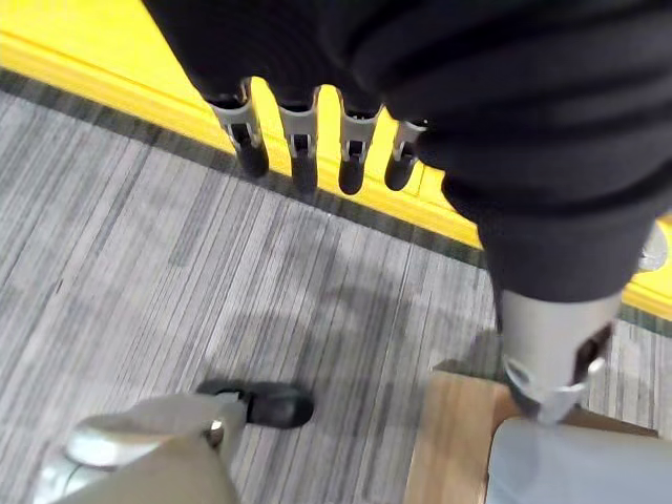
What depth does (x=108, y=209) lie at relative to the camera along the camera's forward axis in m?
0.558

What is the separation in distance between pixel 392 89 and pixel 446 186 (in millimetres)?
26

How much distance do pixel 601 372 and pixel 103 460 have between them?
79.3 centimetres

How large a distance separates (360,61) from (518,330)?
0.235ft

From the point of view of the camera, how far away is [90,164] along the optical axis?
0.566 meters

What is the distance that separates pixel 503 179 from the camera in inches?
2.37

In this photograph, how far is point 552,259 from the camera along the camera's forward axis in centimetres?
6.7

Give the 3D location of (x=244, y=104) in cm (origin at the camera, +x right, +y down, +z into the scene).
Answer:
(-3.7, -6.2, 12.2)

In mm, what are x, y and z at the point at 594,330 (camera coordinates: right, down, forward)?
(57, 13, 75)

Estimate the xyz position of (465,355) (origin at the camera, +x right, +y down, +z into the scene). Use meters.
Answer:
(0.228, 0.158, 0.620)

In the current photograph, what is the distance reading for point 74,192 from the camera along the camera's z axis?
55.3 cm

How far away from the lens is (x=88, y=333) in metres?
0.519

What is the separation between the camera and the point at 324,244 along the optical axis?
611mm

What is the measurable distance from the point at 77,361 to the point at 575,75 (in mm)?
661

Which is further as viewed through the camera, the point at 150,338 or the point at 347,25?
the point at 150,338

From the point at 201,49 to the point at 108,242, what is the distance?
0.585 meters

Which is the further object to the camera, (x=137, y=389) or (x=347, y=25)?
(x=137, y=389)

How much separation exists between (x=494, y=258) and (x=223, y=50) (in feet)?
0.271

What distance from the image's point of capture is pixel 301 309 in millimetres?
586

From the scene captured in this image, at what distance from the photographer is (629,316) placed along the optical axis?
0.674 m

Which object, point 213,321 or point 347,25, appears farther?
point 213,321
